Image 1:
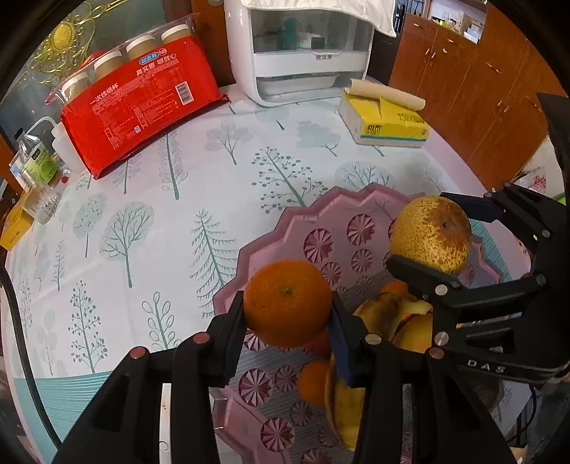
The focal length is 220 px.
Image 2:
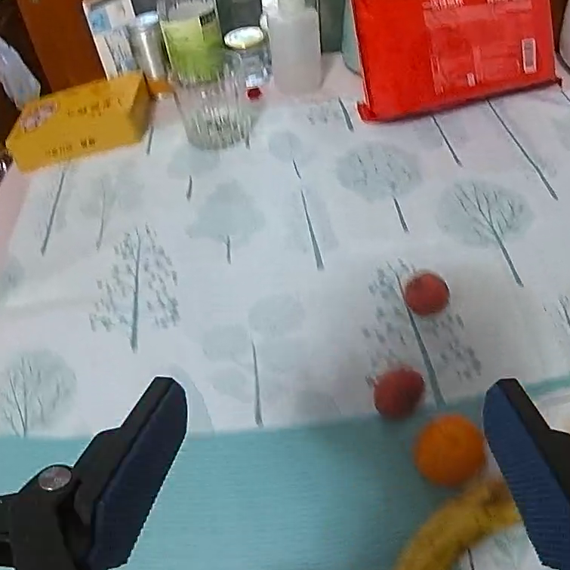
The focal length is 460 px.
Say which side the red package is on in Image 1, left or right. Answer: left
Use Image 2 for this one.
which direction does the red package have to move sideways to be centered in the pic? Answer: left
